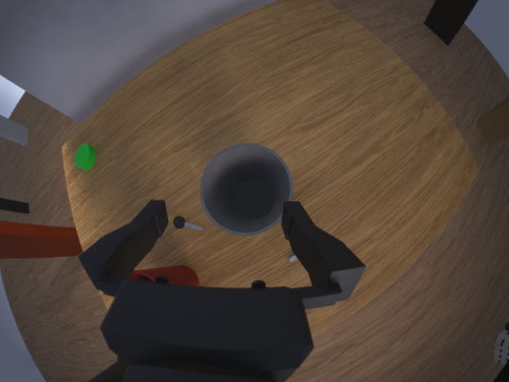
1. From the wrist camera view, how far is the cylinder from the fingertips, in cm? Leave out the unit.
36.0
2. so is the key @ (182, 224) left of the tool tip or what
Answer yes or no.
yes
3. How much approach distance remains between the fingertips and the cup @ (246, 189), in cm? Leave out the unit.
13.7
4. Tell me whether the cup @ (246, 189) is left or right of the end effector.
right
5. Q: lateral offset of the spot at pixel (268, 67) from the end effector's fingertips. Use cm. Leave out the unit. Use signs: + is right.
6.2
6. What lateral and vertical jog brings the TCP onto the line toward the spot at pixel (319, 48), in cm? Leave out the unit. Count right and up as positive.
[16.4, 18.5]
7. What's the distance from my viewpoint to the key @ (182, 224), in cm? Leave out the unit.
28.5
